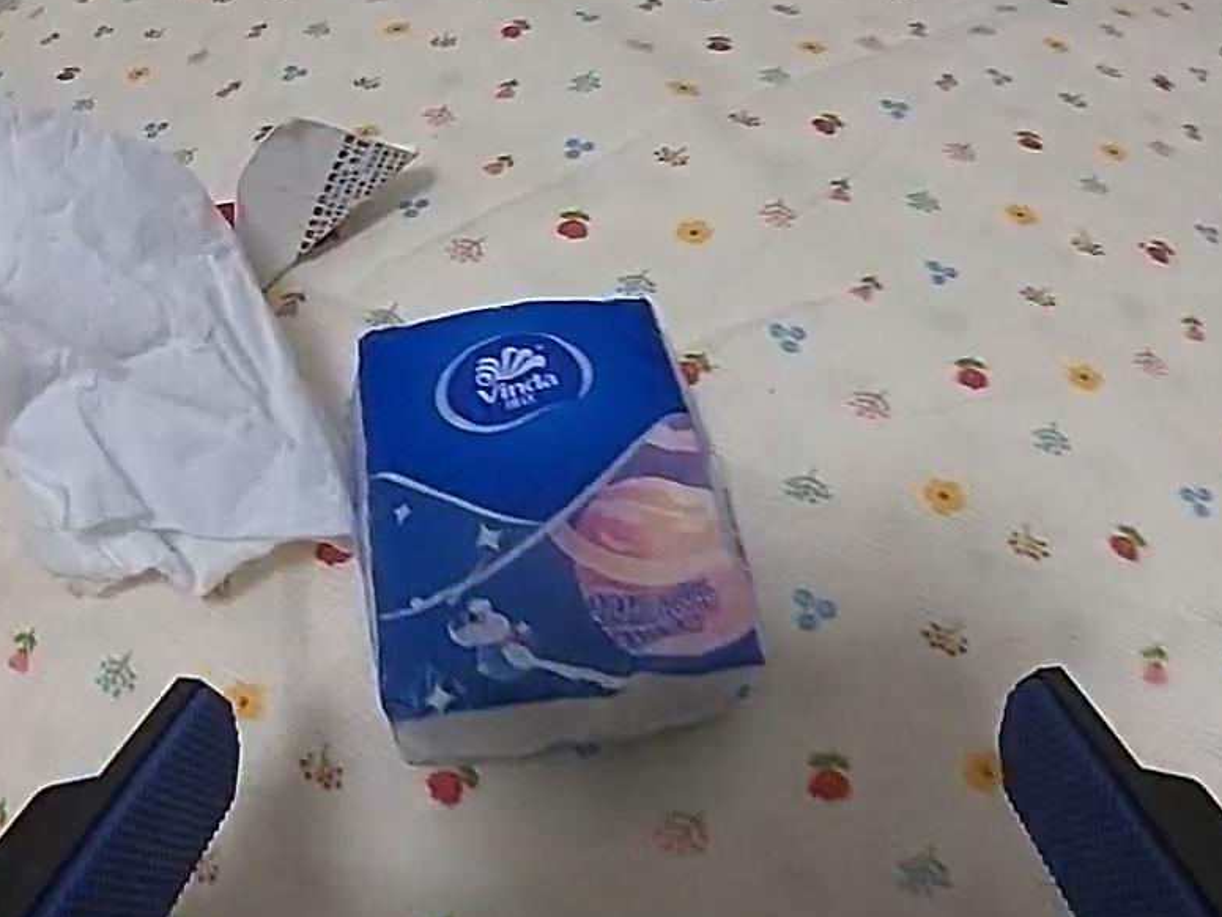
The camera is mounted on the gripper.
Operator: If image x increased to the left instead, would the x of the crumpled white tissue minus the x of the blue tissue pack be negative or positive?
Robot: positive
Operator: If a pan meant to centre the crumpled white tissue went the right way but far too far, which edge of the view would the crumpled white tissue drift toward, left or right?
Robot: right
